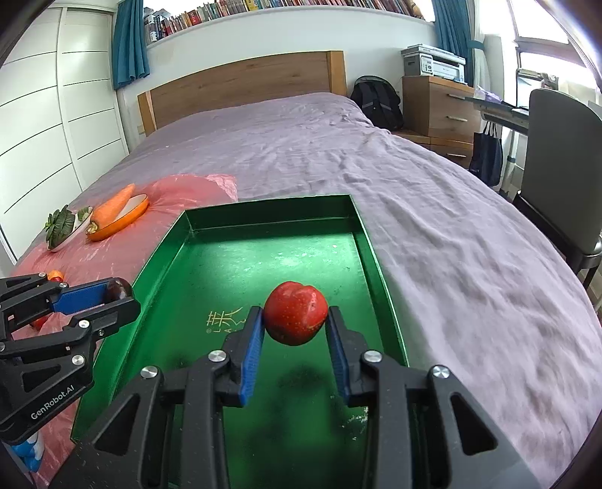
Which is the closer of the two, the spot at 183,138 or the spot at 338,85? the spot at 183,138
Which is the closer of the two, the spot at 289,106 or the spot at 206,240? the spot at 206,240
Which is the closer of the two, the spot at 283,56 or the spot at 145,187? the spot at 145,187
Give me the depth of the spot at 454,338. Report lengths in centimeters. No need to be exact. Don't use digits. thirteen centimetres
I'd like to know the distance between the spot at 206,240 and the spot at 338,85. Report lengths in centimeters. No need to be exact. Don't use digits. one hundred fifty-four centimetres
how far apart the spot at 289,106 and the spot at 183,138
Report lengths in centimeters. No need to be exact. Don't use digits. sixty centimetres
